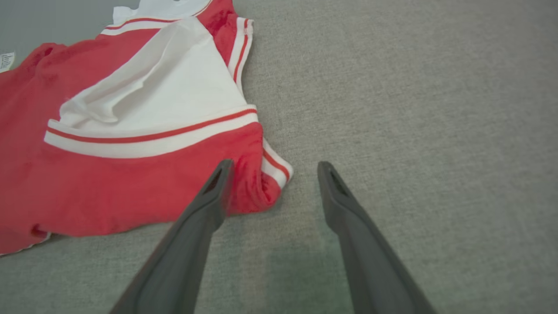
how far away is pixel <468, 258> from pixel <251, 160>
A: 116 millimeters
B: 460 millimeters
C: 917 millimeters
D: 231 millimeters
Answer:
A: 116 millimeters
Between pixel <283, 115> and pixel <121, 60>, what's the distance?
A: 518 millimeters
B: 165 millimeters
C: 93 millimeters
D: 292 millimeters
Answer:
B: 165 millimeters
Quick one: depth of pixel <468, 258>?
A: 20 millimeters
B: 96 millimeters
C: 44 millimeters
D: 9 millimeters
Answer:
B: 96 millimeters
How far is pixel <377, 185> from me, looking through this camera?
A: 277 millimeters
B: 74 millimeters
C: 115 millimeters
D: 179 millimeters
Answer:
C: 115 millimeters
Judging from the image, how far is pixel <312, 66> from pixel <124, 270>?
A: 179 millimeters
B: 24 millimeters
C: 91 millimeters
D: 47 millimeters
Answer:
A: 179 millimeters
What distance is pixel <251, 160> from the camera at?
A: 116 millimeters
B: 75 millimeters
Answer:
A: 116 millimeters
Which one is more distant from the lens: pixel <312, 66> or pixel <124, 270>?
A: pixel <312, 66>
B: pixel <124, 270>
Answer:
A: pixel <312, 66>
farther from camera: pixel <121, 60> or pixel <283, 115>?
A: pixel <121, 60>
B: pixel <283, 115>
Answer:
A: pixel <121, 60>
